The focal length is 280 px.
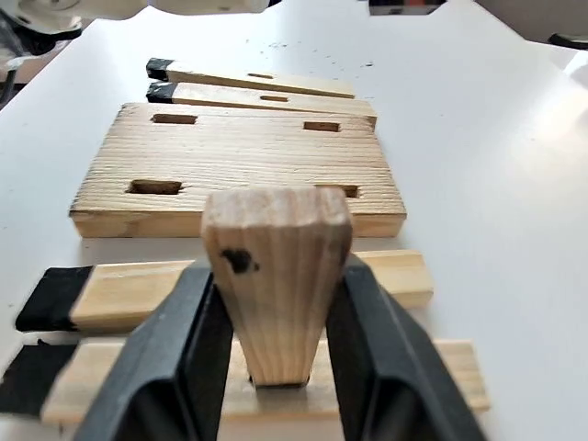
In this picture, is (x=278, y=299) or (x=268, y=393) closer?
(x=278, y=299)

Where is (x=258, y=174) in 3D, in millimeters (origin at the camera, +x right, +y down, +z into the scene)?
(-20, -43, 193)

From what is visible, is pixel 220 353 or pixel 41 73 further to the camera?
pixel 41 73

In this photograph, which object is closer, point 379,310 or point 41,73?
point 379,310

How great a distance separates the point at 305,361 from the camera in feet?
0.31

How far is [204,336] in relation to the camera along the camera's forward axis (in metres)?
0.06

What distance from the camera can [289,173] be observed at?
0.20 metres

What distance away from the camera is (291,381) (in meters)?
0.10

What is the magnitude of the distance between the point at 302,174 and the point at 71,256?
158 millimetres

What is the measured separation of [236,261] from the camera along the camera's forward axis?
2.46 inches

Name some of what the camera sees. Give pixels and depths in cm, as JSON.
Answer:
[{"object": "flat slotted seat board", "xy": [239, 164], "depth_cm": 19.7}]

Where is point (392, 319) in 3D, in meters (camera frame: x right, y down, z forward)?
(0.023, 0.018, 0.062)

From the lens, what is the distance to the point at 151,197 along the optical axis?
0.586 feet

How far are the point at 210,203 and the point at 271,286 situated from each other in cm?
2.4

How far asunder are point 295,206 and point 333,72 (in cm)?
35.8

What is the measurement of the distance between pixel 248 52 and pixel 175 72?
139 millimetres

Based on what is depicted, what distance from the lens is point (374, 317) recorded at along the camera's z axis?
0.06 m

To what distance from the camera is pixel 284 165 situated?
200 mm
